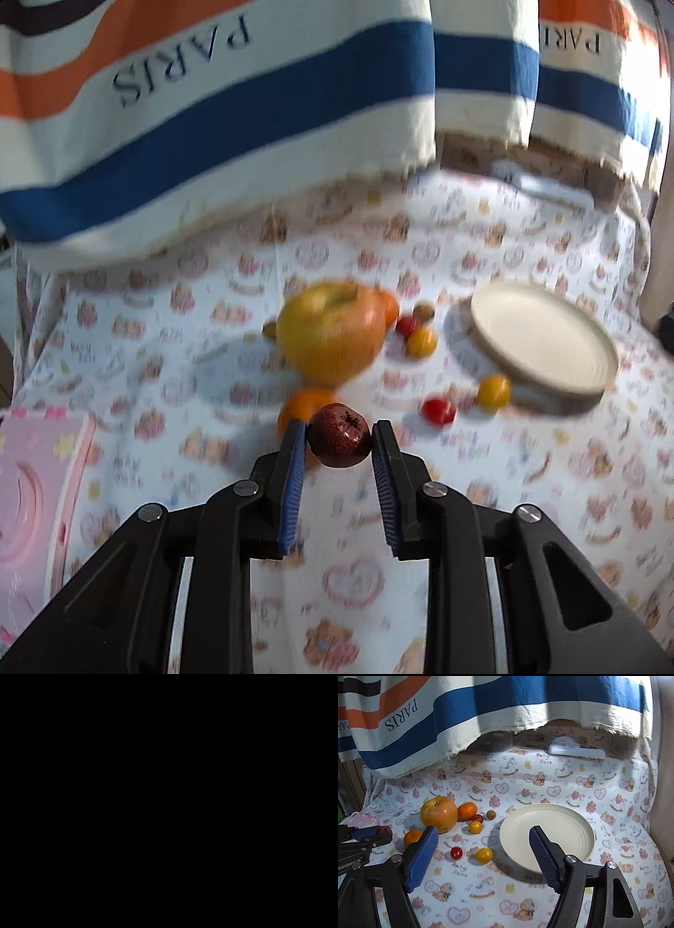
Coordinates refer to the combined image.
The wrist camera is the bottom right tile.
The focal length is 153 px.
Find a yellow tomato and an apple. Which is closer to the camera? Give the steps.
Yellow tomato: at (484, 855), depth ≈ 24.5 cm
Apple: at (439, 814), depth ≈ 29.6 cm
Depths: 24.5 < 29.6
Closer: yellow tomato
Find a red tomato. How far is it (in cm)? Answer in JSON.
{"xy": [457, 853], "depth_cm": 25.9}
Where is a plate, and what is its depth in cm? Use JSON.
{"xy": [571, 823], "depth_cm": 29.7}
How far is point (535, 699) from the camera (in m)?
0.234
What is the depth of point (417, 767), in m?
0.358
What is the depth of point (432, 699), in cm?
24.3
